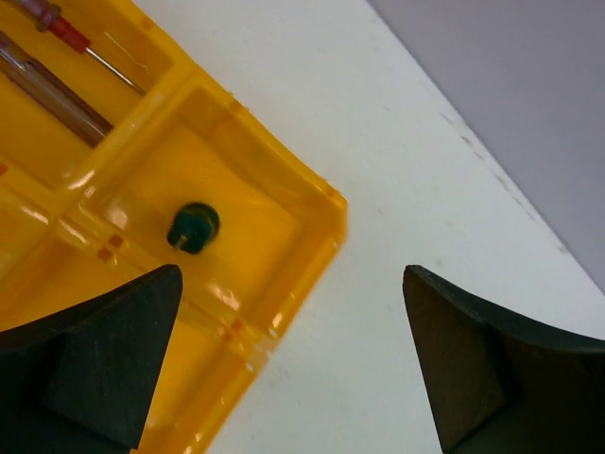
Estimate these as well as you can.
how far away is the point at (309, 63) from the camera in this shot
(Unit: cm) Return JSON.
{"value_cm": 34.9}
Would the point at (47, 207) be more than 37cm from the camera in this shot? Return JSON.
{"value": false}
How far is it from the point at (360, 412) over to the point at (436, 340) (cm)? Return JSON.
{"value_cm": 29.0}
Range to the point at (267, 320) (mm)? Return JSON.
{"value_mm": 282}
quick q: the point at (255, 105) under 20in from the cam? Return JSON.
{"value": true}
